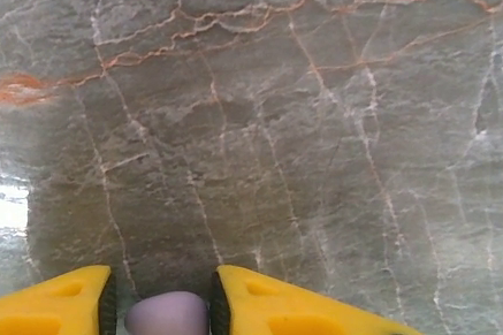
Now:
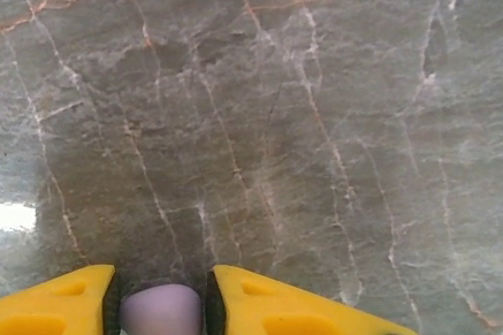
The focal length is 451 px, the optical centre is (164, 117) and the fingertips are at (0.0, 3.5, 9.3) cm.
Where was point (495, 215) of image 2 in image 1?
out of view
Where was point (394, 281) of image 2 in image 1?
[437, 322]
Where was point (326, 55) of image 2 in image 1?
[384, 113]
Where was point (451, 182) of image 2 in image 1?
[496, 230]
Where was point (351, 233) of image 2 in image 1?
[399, 277]
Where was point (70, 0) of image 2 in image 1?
[141, 57]
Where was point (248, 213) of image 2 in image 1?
[302, 258]
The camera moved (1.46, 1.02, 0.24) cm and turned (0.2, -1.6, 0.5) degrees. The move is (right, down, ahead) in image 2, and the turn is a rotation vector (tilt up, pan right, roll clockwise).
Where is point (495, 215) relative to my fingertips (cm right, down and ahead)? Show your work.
Same point in image 1: out of view, so can't triangulate
Depth by eye ≈ 8.7 cm
Right of the camera = (x - centre x) * depth / focal length = (495 - 164) * 8.7 / 451 = 6.4 cm
Down from the camera = (y - centre y) * depth / focal length = (215 - 117) * 8.7 / 451 = 1.9 cm
Offset = (right, down, depth) - fingertips = (6.4, 1.9, 8.7) - (0.0, 3.5, 9.3) = (6.4, -1.6, -0.6) cm
Would the fingertips close on that exact spot? no
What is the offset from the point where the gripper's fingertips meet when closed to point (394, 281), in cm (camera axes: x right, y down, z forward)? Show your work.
Same point in image 1: (437, 322)
Lens distortion: small
Without the rotation = (437, 322) rotated by (-0.2, 1.6, -0.5) degrees = (457, 325)
Disparity in x = 457 - 394 = 63 px
Pixels from centre = 457 - 164 = 293 px
Depth = (focal length * move right - pixels from centre * move ahead) / disparity = (451 * 1.46 - 293 * 0.24) / 63 = (658.46 - 70.32) / 63 = 588.14 / 63 = 9.3 cm
Right of the camera = (x - centre x) * depth / focal length = (394 - 164) * 9.3 / 451 = 4.7 cm
Down from the camera = (y - centre y) * depth / focal length = (281 - 117) * 9.3 / 451 = 3.4 cm
Offset = (right, down, depth) - fingertips = (4.7, 3.4, 9.3) - (0.0, 3.5, 9.3) = (4.7, -0.1, 0.0) cm
Would the fingertips close on that exact spot? maybe
